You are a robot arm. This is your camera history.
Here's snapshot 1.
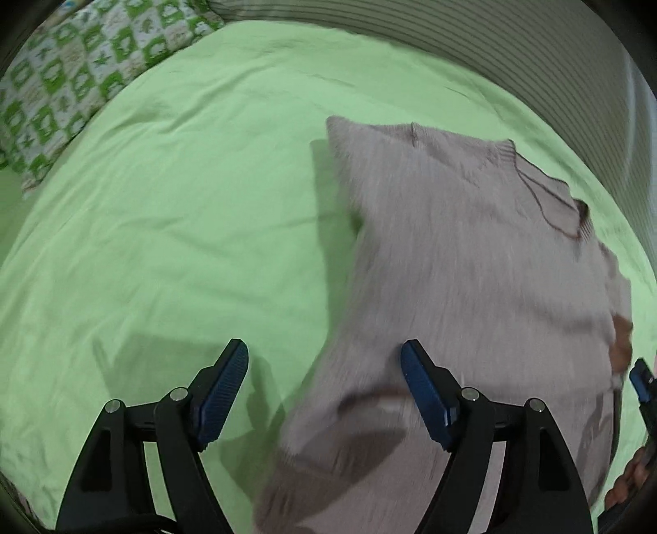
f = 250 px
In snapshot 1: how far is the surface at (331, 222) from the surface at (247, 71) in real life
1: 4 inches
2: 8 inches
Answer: 2
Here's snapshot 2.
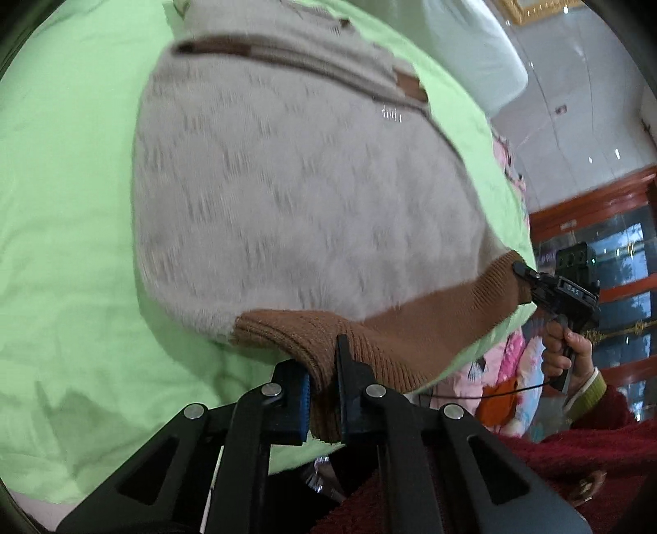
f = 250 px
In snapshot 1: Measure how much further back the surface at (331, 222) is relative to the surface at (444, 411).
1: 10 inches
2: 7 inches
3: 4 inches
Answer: 3
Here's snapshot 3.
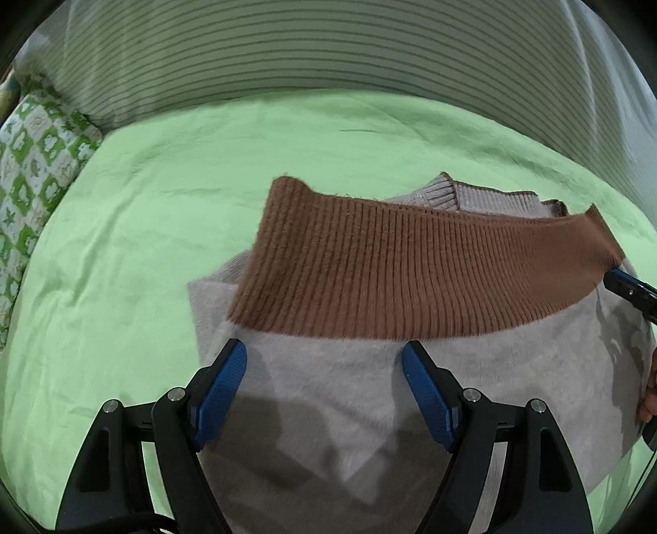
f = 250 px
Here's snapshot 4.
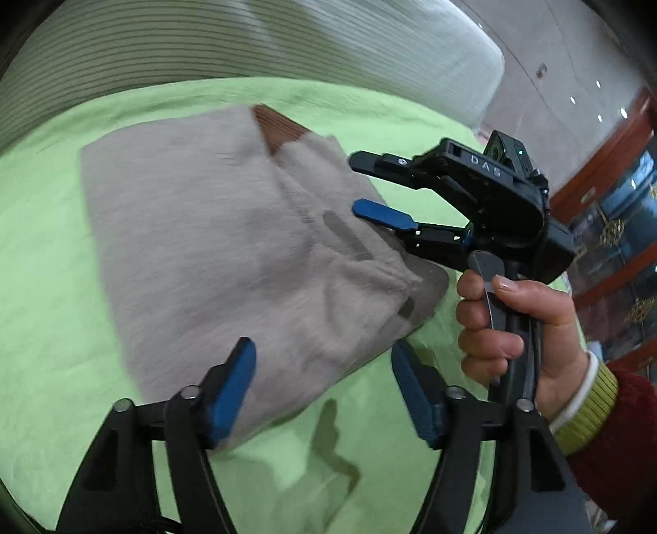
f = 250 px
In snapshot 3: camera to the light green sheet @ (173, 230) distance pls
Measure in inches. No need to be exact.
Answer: 7 inches
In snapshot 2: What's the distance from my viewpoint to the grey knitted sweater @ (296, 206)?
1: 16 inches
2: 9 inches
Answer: 2
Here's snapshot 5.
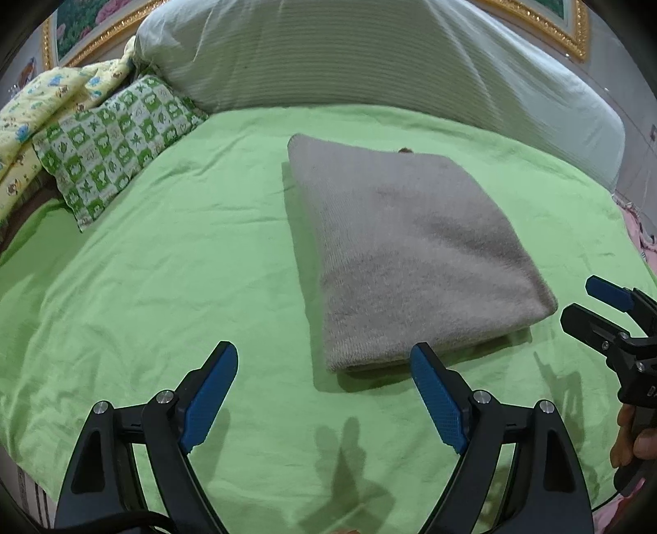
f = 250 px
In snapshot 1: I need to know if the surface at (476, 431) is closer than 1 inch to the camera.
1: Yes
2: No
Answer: 2
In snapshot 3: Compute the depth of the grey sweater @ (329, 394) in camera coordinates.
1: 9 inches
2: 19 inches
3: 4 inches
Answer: 3
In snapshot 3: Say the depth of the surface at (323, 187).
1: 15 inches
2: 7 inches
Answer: 2
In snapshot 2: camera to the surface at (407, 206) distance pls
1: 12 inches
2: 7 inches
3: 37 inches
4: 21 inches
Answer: 1
